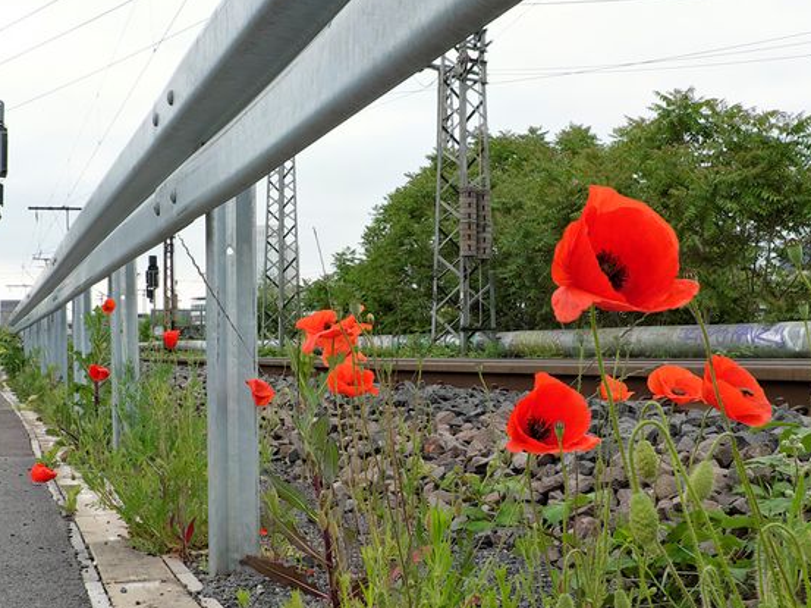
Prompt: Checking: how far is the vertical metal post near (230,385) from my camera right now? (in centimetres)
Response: 231.9 centimetres.

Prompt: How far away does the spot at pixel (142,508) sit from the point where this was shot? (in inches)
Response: 105.1 inches.

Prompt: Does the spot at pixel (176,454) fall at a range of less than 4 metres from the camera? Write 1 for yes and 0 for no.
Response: 1

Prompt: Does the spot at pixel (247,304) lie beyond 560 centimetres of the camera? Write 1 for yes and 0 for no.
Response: 0

